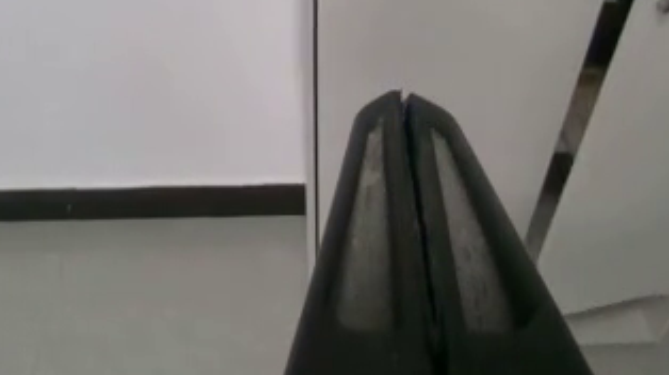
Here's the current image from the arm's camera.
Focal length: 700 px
### What's the distance to the point at column 627, row 305 from the camera position, in centimeters? Roughly is fine. Digits only.
107

### What's the distance to the point at column 9, row 197 from the camera position, in centimeters? Roughly is fine. Digits only.
117

### What's the distance to the point at column 222, row 107 from the camera position, in centimeters? Roughly is fine. Digits only.
105

### What's the distance to the point at column 45, row 346 from the camera position, in centimeters? Roughly is fine. Digits only.
107

### What's the distance to the point at column 88, row 13 from the camera position, in centimeters? Roughly is fine. Digits only.
92

### What's the distance to the point at column 512, row 5 from the camera position, in centimeters? Roughly is fine. Digits only.
59

